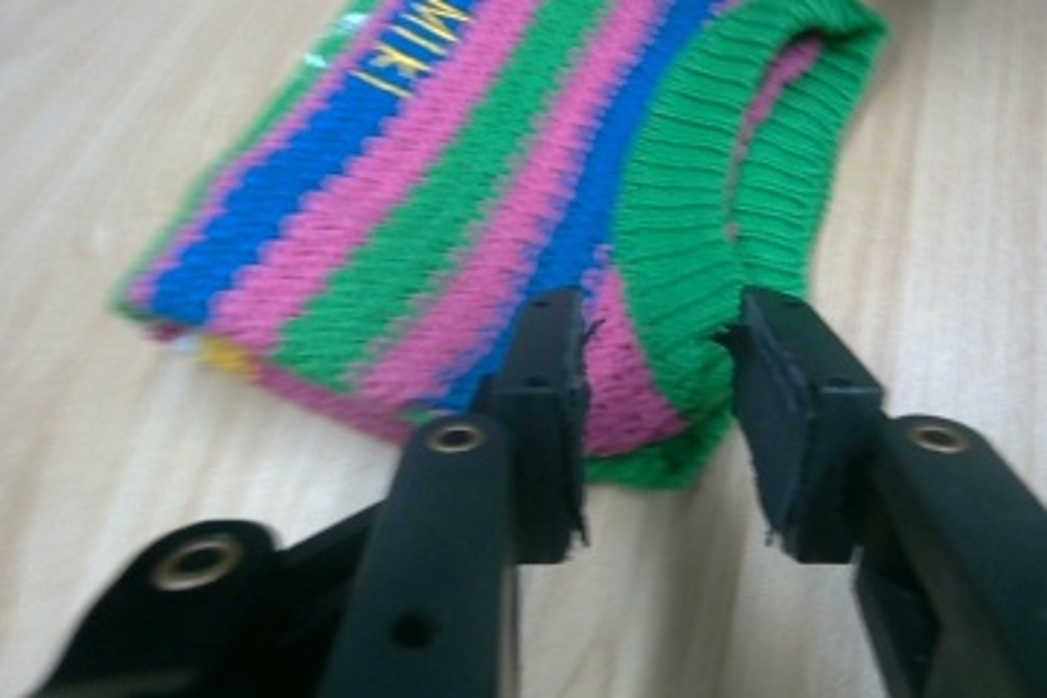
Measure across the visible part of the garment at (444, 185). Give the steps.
True size ≈ 12.4 cm
Edge pixels: (238, 146), (806, 255)
Apparent size = √((806 − 238)² + (255 − 146)²) = 578 px
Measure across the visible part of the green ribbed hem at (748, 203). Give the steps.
True size ≈ 4.4 cm
Edge pixels: (630, 167), (816, 225)
Apparent size = √((816 − 630)² + (225 − 167)²) = 195 px
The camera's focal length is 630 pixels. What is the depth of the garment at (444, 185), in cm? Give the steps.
Distance = focal length × true size / apparent size = 630 × 12.4 / 578 = 13.5 cm
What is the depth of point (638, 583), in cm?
11.6
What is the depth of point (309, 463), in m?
0.131
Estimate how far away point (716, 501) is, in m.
0.121
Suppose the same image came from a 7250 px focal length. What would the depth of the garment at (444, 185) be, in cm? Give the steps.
Distance = focal length × true size / apparent size = 7250 × 12.4 / 578 = 155.5 cm
